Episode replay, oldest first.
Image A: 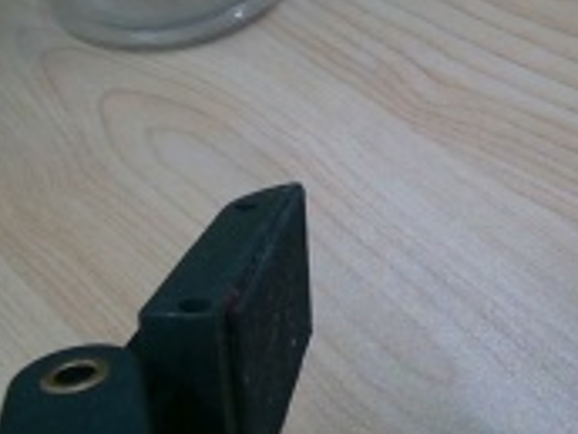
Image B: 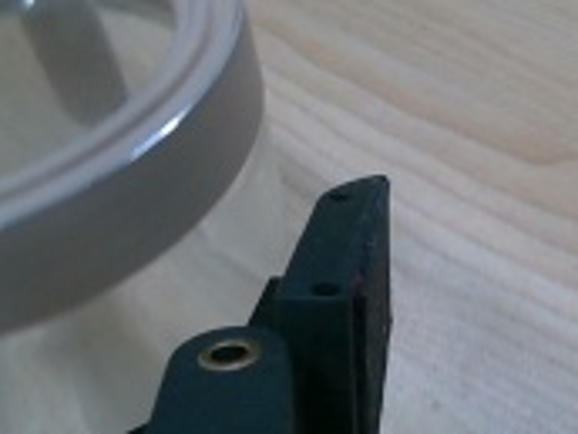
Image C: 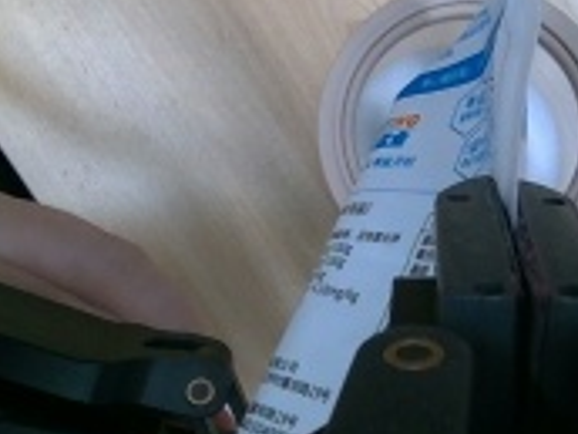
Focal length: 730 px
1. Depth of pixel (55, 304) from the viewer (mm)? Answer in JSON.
{"result_mm": 150}
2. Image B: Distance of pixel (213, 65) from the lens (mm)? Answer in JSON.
{"result_mm": 97}
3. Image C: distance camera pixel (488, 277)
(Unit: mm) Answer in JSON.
{"result_mm": 81}
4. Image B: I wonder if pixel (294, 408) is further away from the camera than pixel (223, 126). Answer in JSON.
{"result": false}
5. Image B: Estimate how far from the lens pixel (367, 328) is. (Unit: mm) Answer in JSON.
{"result_mm": 80}
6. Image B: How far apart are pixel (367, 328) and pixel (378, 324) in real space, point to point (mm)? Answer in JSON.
{"result_mm": 10}
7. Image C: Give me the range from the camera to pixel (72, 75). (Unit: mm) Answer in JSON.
{"result_mm": 300}
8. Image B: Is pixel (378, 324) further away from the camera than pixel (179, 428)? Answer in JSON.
{"result": true}
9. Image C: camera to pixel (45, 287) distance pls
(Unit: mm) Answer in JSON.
{"result_mm": 179}
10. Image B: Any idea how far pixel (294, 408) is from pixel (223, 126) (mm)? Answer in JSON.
{"result_mm": 44}
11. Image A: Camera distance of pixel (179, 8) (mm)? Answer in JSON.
{"result_mm": 217}
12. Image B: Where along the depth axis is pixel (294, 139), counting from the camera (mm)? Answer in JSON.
{"result_mm": 223}
